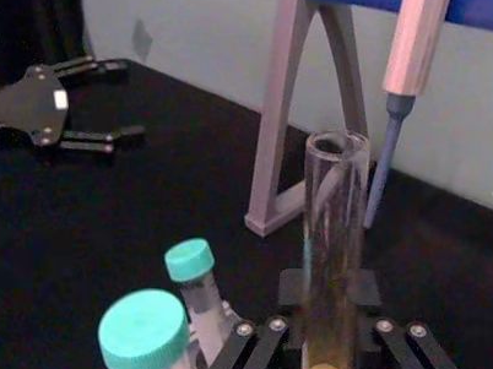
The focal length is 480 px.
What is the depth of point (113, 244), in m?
0.428
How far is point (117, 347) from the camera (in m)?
0.182
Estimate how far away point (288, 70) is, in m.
0.388
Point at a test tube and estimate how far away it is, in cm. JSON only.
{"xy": [339, 244], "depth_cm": 12.8}
